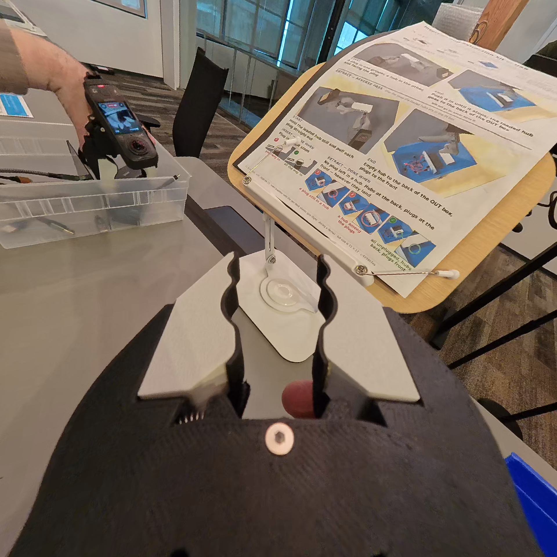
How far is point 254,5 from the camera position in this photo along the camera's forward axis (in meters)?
4.213

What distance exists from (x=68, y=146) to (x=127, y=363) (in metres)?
0.586

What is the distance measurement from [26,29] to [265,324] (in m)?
2.434

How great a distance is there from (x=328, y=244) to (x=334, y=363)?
203 millimetres

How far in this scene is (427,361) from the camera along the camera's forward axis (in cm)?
7.2

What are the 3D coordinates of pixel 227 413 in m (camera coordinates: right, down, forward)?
(-0.012, 0.033, 0.057)

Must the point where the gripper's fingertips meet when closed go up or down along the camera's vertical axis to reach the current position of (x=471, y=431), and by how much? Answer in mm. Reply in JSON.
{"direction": "down", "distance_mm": 51}

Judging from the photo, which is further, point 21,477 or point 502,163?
point 502,163

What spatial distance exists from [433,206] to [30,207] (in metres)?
0.505

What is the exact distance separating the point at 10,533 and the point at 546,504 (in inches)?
18.33

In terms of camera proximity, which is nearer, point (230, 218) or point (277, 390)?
point (277, 390)

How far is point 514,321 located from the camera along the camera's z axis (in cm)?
212.7

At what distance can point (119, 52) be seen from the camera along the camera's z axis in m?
3.694

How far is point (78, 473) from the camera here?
0.156ft

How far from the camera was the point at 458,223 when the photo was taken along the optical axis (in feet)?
0.791

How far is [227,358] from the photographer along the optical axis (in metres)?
0.071

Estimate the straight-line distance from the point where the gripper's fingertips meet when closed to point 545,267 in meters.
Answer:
4.674

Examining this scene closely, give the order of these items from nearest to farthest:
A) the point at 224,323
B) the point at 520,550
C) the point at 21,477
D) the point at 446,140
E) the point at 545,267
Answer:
1. the point at 520,550
2. the point at 224,323
3. the point at 21,477
4. the point at 446,140
5. the point at 545,267

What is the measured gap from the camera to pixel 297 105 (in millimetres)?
336

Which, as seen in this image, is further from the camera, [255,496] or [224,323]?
[224,323]

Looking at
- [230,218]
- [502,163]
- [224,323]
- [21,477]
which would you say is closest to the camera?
[224,323]

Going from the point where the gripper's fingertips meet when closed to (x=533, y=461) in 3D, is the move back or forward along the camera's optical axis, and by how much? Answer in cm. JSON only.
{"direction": "forward", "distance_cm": 19.3}

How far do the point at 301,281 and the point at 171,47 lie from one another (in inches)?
213.62

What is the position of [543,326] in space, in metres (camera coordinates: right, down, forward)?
(2.511, 0.455, 2.214)

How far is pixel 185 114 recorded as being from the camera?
116.8cm

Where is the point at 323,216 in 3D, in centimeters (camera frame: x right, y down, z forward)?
(5.5, -7.5, 28.3)

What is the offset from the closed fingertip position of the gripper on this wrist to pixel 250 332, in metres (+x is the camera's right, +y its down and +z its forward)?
(-0.044, 0.099, 0.207)
